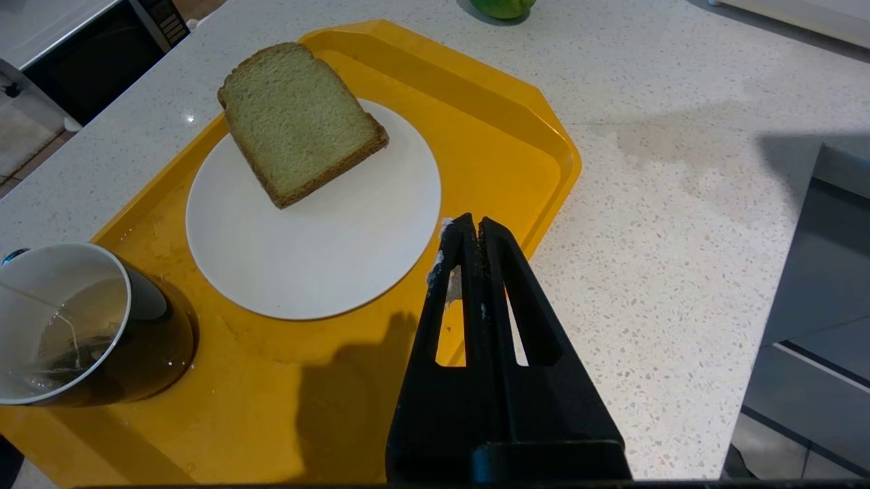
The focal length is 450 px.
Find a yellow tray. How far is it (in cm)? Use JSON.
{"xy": [273, 415], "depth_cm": 30.0}
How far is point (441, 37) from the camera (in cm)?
45.0
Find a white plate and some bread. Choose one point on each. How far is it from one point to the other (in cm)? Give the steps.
White plate: pixel (303, 260), depth ≈ 34.2 cm
Bread: pixel (303, 130), depth ≈ 35.8 cm
Difference in the image plane ≈ 10.5 cm
Depth difference = 35.8 − 34.2 = 1.6 cm
Distance = √(difference in the image plane² + depth difference²) = √(10.5² + 1.6²) = 10.6 cm
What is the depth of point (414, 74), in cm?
41.0
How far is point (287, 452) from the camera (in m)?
0.29
